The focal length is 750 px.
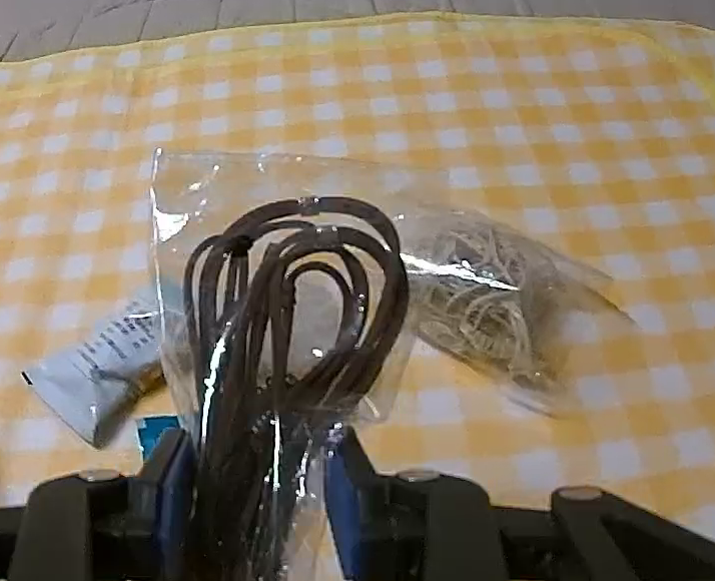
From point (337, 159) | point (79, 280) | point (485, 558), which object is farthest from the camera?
point (337, 159)

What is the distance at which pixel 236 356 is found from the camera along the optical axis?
0.445 feet

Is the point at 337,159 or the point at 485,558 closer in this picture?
the point at 485,558

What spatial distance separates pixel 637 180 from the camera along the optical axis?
43.8 cm

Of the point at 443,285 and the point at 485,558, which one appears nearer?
the point at 485,558

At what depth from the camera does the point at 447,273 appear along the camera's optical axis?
13.72 inches

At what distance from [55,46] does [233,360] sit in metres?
0.56

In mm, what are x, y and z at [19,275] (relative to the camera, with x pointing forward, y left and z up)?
(413, 200, 8)

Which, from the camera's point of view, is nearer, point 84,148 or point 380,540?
point 380,540

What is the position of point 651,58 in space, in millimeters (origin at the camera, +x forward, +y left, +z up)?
(516, -226, 171)

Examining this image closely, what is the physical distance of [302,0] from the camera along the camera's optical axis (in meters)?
0.60

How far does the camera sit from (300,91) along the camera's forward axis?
509mm

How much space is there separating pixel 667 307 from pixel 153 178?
315 millimetres

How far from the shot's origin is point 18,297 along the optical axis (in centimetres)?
40.3

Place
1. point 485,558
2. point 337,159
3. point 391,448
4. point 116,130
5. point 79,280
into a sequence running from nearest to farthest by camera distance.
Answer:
point 485,558
point 391,448
point 79,280
point 337,159
point 116,130

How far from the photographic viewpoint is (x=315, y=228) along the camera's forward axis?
15.2 centimetres

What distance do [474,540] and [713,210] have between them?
400 millimetres

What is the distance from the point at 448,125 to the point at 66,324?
267 millimetres

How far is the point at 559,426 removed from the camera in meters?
0.33

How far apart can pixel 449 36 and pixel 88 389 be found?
1.228ft

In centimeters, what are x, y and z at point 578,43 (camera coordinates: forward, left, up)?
(53.0, -17.2, 18.5)

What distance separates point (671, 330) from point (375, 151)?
211 millimetres

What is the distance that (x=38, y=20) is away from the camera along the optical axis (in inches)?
24.70
